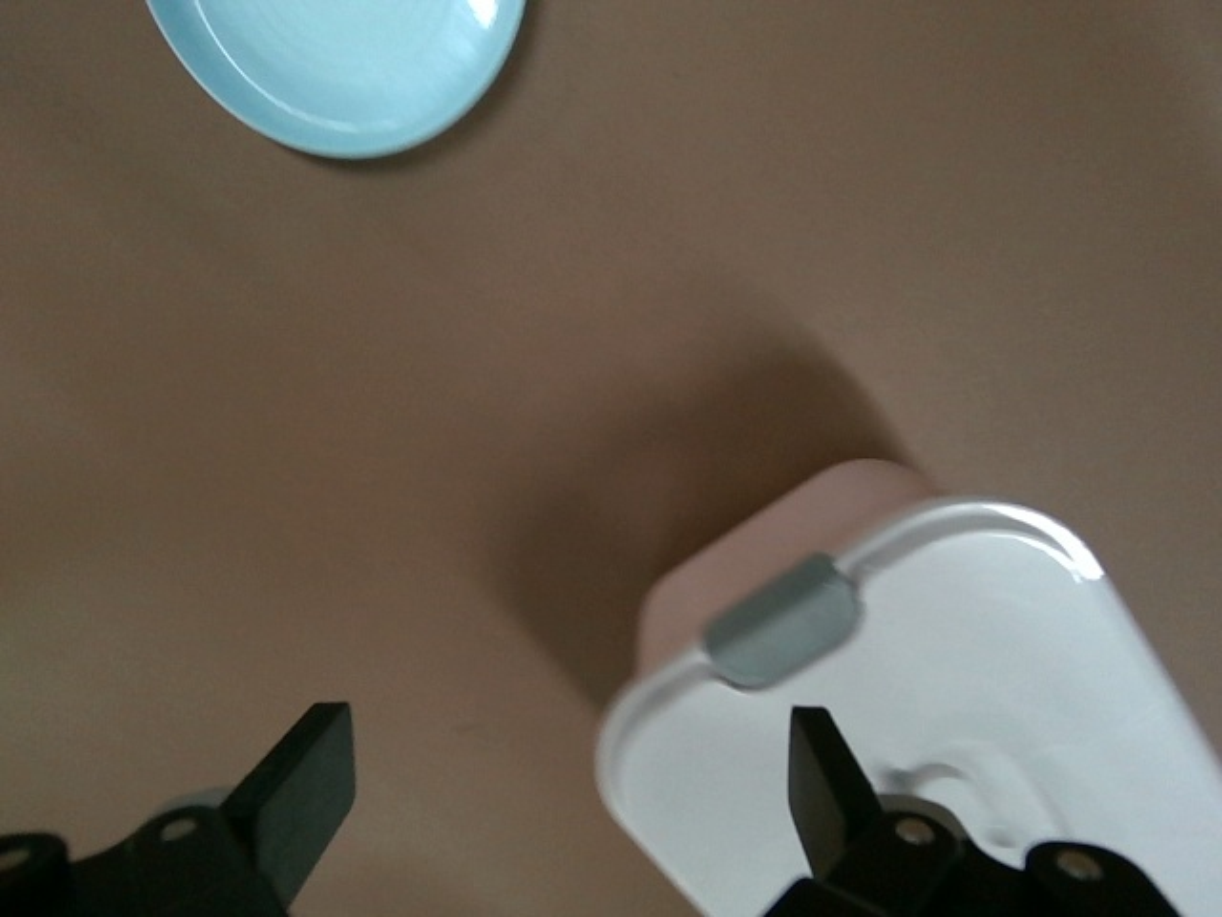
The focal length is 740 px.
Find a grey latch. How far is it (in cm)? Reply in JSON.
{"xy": [779, 621], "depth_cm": 29.9}
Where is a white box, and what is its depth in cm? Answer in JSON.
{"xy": [953, 728], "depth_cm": 32.1}
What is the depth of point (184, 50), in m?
0.356
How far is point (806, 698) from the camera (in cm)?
31.4
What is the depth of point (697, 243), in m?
0.402
